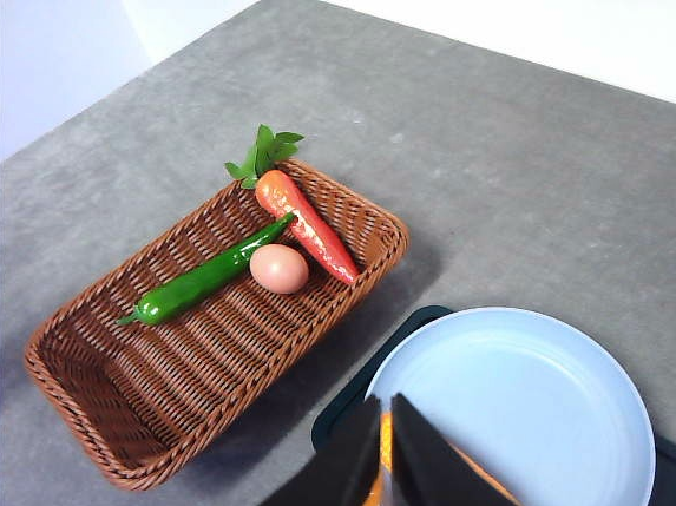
For my lab report, what is the width of the plate (mm)? Leave out the unit.
Answer:
124
